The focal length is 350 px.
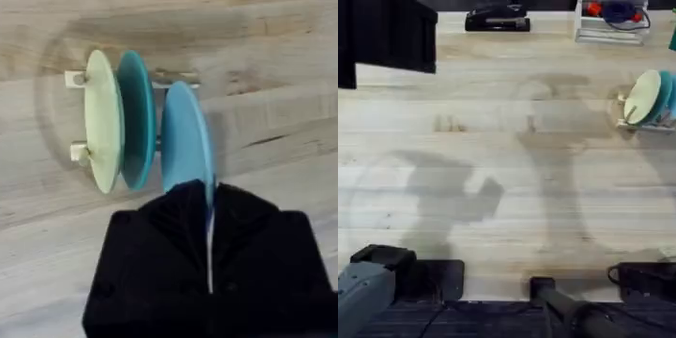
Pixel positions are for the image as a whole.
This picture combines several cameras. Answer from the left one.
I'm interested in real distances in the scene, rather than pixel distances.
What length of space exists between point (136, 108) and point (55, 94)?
0.12m

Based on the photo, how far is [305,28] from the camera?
1.239 ft

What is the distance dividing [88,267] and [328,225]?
11.84 inches

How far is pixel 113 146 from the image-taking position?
25.2 centimetres

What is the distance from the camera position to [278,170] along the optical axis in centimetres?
41.1

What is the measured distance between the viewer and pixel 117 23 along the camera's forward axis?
0.34 m

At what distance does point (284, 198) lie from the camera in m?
0.42

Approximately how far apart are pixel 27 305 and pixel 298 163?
340mm

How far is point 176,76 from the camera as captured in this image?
13.91 inches

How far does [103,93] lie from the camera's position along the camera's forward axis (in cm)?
27.0

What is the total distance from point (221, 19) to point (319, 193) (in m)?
0.24

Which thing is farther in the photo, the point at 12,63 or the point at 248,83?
the point at 248,83

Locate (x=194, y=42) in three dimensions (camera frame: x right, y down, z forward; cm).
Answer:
(2.6, -12.9, 35.6)

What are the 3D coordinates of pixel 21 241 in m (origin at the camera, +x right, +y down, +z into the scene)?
(-0.145, 0.072, 0.367)

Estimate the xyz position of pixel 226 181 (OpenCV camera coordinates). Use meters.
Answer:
(0.067, 0.015, 0.400)

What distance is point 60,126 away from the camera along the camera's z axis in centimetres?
34.9

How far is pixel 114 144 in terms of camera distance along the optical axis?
248mm

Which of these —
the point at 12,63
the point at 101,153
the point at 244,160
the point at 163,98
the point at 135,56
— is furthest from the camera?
the point at 244,160

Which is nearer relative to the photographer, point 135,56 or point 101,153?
point 135,56

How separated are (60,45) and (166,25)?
0.333 ft

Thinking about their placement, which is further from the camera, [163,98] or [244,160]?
[244,160]

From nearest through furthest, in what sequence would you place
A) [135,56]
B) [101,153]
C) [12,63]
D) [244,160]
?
[135,56] < [101,153] < [12,63] < [244,160]

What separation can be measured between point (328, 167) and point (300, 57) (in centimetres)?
14.1
